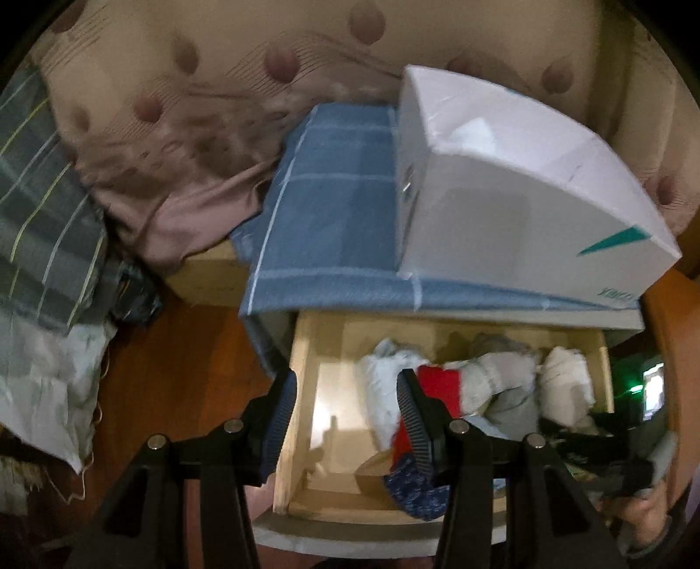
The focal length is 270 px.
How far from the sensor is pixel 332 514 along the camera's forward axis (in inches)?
7.06

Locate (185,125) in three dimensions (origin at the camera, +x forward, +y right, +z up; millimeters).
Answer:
(367, -309, 338)

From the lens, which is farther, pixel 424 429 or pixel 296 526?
pixel 296 526

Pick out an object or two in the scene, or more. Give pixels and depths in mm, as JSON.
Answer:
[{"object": "white box", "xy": [516, 187], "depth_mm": 123}, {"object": "wooden drawer", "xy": [306, 394], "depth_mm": 254}, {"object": "blue checked cloth", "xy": [332, 210], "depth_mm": 246}]

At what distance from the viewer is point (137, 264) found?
1.932 feet

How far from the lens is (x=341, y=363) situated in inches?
12.66

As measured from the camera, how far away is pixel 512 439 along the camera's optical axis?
0.24 m

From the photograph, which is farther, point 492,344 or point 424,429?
point 492,344

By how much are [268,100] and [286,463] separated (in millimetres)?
522

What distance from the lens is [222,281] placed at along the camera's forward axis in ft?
1.92

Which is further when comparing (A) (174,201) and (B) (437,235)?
(A) (174,201)

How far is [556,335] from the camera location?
1.091ft

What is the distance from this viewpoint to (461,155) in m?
0.11

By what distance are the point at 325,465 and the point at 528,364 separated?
0.26 metres

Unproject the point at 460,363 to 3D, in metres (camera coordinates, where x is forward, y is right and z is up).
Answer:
(0.282, 0.130, -0.071)

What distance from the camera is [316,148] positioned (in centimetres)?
30.1

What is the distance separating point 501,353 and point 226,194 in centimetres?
57.5

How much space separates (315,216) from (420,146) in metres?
0.13
